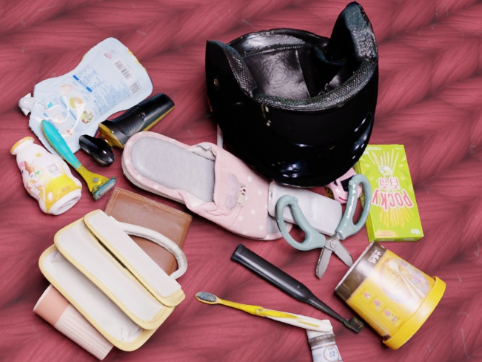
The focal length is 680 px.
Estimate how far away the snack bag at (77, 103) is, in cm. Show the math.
Edges: (34, 134), (136, 57)
Physical size parallel to the image plane ≈ 18.6 cm
Size in pixels = sqrt((136 - 34)^2 + (134 - 57)^2) = 128 px
Depth = focal length * physical size / size in pixels = 680 * 18.6 / 128 = 98.8 cm
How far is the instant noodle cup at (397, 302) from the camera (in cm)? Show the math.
Edges: (352, 264), (424, 322)
Physical size parallel to the image plane ≈ 13.1 cm
Size in pixels = sqrt((424 - 352)^2 + (322 - 264)^2) = 92 px
Depth = focal length * physical size / size in pixels = 680 * 13.1 / 92 = 96.8 cm
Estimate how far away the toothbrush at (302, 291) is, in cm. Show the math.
Edges: (234, 249), (360, 329)
Physical size parallel to the image plane ≈ 21.2 cm
Size in pixels = sqrt((360 - 234)^2 + (329 - 249)^2) = 149 px
Depth = focal length * physical size / size in pixels = 680 * 21.2 / 149 = 96.8 cm
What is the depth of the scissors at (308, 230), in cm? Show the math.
Edges: (275, 220), (371, 191)
Physical size parallel to the image plane ≈ 14.5 cm
Size in pixels = sqrt((371 - 275)^2 + (220 - 191)^2) = 100 px
Depth = focal length * physical size / size in pixels = 680 * 14.5 / 100 = 98.6 cm
